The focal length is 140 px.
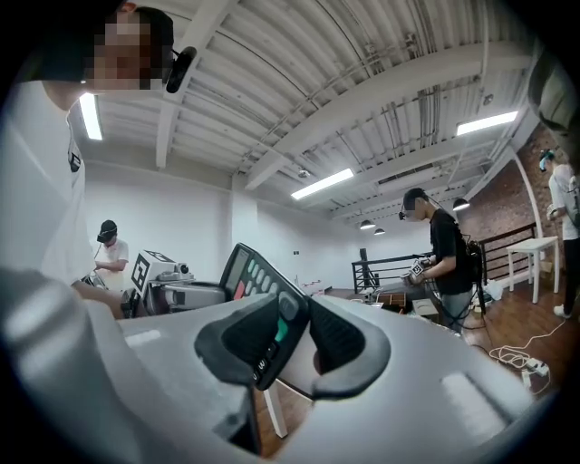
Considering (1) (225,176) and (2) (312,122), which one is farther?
(1) (225,176)

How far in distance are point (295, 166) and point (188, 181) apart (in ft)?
6.756

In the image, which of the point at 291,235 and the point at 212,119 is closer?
the point at 212,119

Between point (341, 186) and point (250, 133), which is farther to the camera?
point (341, 186)

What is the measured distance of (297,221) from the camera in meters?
3.785

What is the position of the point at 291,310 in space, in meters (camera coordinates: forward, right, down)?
(0.110, -0.001, 0.073)

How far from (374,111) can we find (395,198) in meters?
3.161

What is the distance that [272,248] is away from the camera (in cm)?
304.4

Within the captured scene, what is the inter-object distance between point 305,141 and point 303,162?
88.1 cm

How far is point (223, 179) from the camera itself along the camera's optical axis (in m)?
2.439

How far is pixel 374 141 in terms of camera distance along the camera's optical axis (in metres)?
1.963

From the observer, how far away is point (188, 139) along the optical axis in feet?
5.214

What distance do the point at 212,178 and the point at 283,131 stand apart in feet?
5.045

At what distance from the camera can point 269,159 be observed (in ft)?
6.656

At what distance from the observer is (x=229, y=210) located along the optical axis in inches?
96.03

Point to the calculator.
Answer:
(257,291)

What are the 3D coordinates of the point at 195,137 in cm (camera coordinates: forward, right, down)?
(159.8, -148.2, -138.5)

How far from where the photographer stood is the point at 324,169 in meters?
2.751
